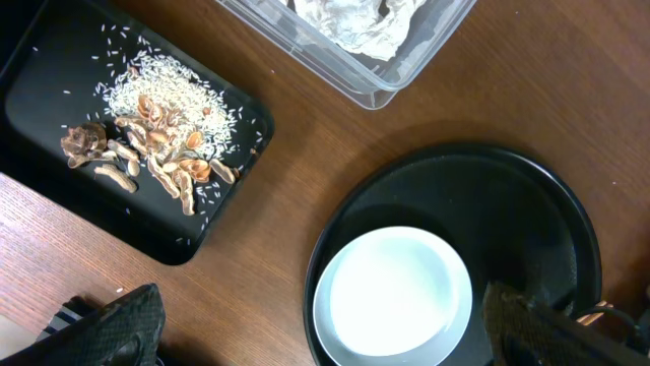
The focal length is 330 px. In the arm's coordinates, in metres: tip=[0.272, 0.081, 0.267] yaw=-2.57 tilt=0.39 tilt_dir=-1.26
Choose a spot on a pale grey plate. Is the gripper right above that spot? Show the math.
Pale grey plate: at (392, 298)
Where the gripper would land: (299, 193)
Gap right in the picture ~ 0.111 m
Gap up in the picture ~ -0.126 m
Picture right, in the arm's axes = (cos(yaw), sin(yaw)) = (cos(-2.57), sin(-2.57)) = (-0.841, -0.541)
Picture up, in the arm's axes = (-sin(yaw), cos(yaw)) = (0.541, -0.841)
Move = gap right * picture right + gap up * picture up = 0.111 * (-0.841, -0.541) + (-0.126) * (0.541, -0.841) = (-0.162, 0.046) m
New position = tip + move = (0.272, 0.081) + (-0.162, 0.046) = (0.110, 0.127) m
Length of the move = sqrt((-0.162)**2 + 0.046**2) = 0.168 m
Lined up (within 0.02 m)? 0.168 >= 0.02, so no
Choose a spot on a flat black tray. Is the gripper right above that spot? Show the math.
Flat black tray: at (61, 61)
Where the gripper would land: (299, 193)
Gap right in the picture ~ -0.240 m
Gap up in the picture ~ 0.134 m
Picture right, in the arm's axes = (cos(yaw), sin(yaw)) = (cos(-2.57), sin(-2.57)) = (-0.841, -0.541)
Picture up, in the arm's axes = (-sin(yaw), cos(yaw)) = (0.541, -0.841)
Move = gap right * picture right + gap up * picture up = -0.240 * (-0.841, -0.541) + 0.134 * (0.541, -0.841) = (0.274, 0.017) m
New position = tip + move = (0.272, 0.081) + (0.274, 0.017) = (0.546, 0.098) m
Length of the move = sqrt(0.274**2 + 0.017**2) = 0.275 m
Lined up (within 0.02 m)? 0.275 >= 0.02, so no
